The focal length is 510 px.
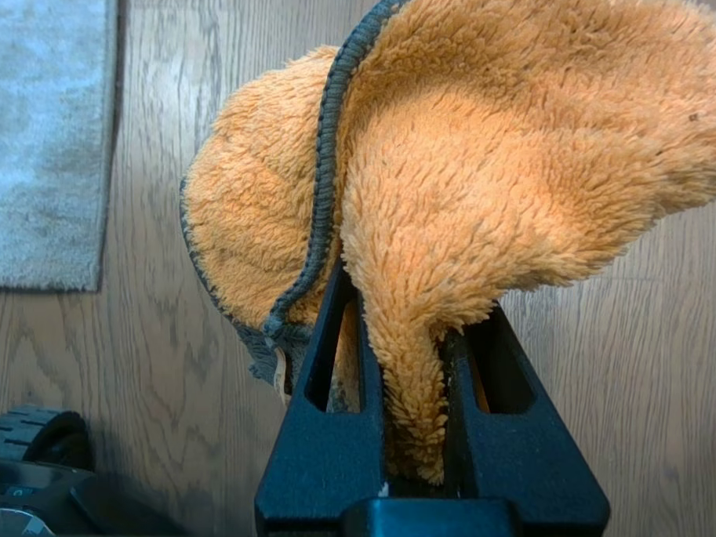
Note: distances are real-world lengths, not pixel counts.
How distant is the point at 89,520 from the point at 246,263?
1.130ft

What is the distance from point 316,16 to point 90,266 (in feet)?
1.274

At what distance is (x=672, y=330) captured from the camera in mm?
574

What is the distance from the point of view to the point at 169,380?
0.580 metres

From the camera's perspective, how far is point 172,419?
57.9 cm

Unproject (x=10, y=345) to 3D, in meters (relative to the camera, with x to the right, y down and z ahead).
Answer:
(-0.404, 0.089, 0.583)

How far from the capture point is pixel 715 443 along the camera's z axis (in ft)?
1.870

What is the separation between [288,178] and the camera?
0.397 feet

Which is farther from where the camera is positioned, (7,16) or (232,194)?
(7,16)

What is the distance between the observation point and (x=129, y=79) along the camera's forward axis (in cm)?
58.8

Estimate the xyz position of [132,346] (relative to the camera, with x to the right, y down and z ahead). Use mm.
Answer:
(-261, 90, 582)

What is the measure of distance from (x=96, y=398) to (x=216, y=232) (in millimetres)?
548

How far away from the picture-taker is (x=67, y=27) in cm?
57.8

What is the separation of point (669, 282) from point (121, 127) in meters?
0.659

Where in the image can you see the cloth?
[485,171]

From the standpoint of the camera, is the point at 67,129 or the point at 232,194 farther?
the point at 67,129

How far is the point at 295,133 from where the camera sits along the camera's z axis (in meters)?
0.120
